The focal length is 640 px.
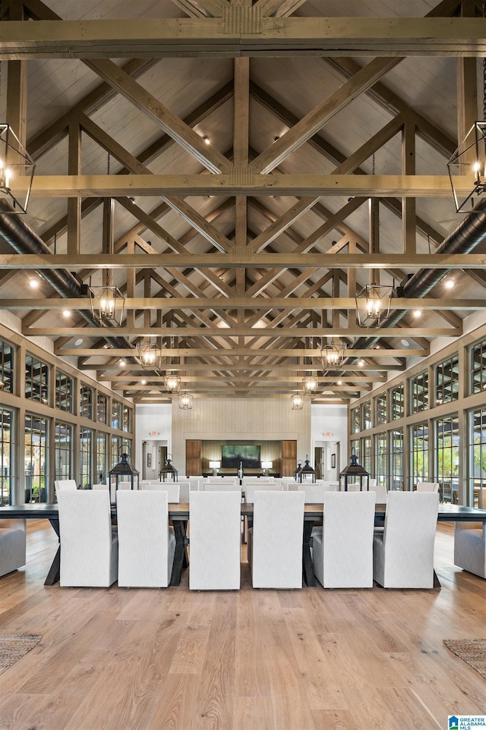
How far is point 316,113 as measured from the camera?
577 cm

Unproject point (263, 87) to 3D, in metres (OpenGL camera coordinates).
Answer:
(0.30, 4.19, -9.62)

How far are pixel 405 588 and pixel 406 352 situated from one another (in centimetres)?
873

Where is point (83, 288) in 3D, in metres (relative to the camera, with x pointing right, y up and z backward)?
(-2.36, 1.13, -9.45)

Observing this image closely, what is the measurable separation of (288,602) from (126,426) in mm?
18573

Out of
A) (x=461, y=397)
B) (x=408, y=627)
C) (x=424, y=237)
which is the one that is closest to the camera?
(x=408, y=627)

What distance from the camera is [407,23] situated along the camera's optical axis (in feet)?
11.8

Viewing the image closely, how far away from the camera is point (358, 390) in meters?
19.9

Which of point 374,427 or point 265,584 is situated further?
point 374,427

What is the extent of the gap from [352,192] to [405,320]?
28.3 feet

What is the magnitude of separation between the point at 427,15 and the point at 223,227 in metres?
8.56

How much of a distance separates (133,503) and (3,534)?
5.18 ft

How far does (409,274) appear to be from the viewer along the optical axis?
37.7 feet

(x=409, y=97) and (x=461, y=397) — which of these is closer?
(x=409, y=97)

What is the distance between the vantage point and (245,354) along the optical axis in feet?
44.6

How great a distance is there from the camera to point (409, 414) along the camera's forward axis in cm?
1628

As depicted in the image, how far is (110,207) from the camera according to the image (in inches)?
369

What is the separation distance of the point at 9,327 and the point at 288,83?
639cm

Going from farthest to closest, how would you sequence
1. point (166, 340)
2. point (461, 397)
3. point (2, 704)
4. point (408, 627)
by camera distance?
point (166, 340) → point (461, 397) → point (408, 627) → point (2, 704)

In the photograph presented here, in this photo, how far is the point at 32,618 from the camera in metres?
4.71

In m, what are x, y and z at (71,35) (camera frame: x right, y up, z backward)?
(-0.99, 1.89, -3.66)

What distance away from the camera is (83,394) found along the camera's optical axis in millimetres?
17641

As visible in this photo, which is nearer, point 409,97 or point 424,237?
point 409,97
